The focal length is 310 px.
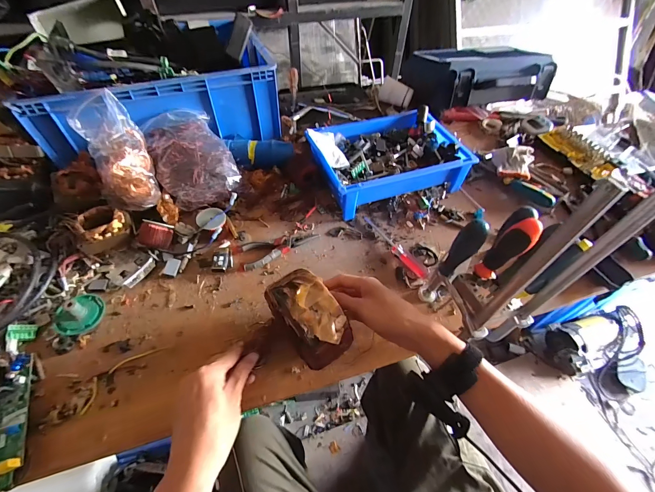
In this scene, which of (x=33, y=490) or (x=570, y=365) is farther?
(x=570, y=365)

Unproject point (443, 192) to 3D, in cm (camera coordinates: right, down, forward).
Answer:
(25.8, -11.9, 68.0)

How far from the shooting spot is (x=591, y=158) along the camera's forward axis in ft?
2.456

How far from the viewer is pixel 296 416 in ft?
3.437

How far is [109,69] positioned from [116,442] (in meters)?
0.625

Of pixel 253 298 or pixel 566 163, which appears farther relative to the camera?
pixel 566 163

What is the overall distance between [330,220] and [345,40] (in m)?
0.957

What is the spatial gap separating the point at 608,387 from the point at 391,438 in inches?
40.47

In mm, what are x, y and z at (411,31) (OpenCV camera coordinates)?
(498, -1278, 1819)

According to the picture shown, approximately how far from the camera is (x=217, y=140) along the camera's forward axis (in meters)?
0.624

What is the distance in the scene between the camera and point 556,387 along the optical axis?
3.603 ft

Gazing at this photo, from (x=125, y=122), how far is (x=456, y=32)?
1.636 meters

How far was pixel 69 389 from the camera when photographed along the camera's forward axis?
0.421 m

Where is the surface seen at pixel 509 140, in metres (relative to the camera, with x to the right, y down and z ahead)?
(0.472, -0.273, 0.790)

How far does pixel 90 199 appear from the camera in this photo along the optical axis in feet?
1.925

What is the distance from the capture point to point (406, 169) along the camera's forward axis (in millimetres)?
665

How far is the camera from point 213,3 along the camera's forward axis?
824 mm

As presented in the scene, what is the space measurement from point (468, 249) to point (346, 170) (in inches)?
12.63

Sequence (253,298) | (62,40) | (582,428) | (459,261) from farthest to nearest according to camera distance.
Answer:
(582,428) > (62,40) > (253,298) > (459,261)

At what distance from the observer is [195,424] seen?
12.08 inches

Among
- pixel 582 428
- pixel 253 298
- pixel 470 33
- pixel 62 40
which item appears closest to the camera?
pixel 253 298

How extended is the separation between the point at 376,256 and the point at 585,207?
0.352 metres
